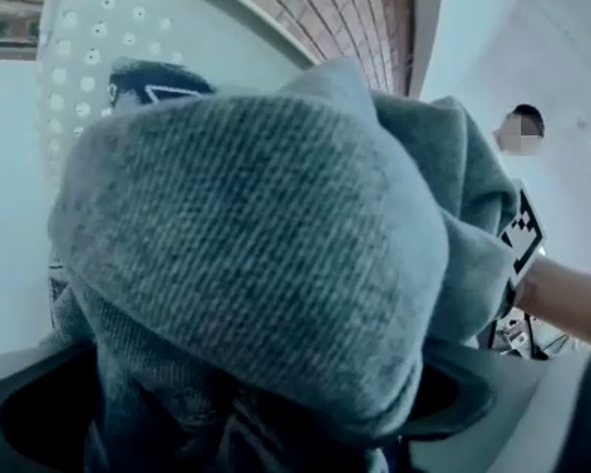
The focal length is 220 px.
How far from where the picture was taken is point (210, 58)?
0.25 metres

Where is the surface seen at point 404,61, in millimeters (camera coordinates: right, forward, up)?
(636, 1038, 943)

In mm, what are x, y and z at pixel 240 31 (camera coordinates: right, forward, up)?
(-62, 242, 285)

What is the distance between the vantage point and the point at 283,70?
13.83 inches

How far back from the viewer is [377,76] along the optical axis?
39.28 inches

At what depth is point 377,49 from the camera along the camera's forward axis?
0.77 metres

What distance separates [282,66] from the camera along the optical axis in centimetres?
34.0

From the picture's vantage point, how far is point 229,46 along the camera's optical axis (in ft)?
0.82

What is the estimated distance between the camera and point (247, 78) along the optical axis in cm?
31.4

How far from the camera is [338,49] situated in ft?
2.03

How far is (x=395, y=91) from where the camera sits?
1.39 metres
